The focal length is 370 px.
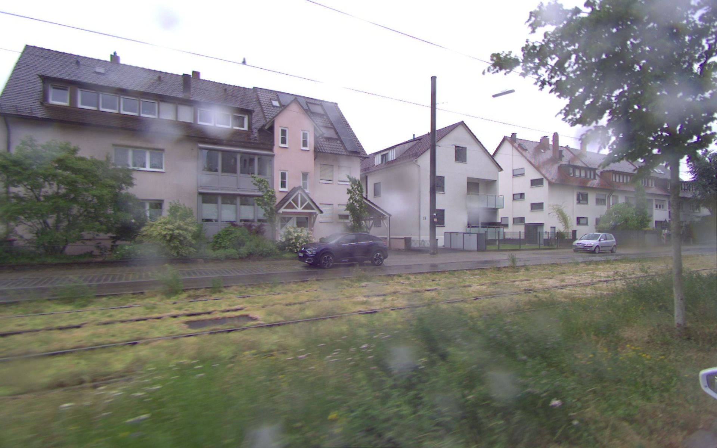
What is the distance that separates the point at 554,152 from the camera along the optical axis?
4424 centimetres

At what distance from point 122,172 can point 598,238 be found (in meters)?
31.0

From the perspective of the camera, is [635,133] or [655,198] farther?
[655,198]

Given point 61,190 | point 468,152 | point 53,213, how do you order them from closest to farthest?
point 61,190, point 53,213, point 468,152

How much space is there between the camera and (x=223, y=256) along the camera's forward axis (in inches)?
713

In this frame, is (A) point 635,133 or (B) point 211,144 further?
(B) point 211,144

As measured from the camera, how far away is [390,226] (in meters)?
34.2

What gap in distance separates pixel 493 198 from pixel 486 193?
1013mm

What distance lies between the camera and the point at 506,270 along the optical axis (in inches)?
539

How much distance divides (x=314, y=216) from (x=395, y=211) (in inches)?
392

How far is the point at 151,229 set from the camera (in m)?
16.9

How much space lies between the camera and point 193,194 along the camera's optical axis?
21.7 meters

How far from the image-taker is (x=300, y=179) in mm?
24464

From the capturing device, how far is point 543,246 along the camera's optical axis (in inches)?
1150

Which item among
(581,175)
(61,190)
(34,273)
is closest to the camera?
(34,273)

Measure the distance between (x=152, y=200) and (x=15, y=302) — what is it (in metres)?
12.6

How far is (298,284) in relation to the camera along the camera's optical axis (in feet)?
32.9

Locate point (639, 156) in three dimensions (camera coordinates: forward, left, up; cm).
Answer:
(502, -379, 92)

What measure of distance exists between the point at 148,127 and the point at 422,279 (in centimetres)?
1772

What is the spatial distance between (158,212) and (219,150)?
5430 mm

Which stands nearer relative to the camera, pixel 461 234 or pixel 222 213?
pixel 222 213

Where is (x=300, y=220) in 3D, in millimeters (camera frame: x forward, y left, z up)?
(25877, 4244, 410)

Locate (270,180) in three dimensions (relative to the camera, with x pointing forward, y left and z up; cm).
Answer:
(2349, 576, 283)
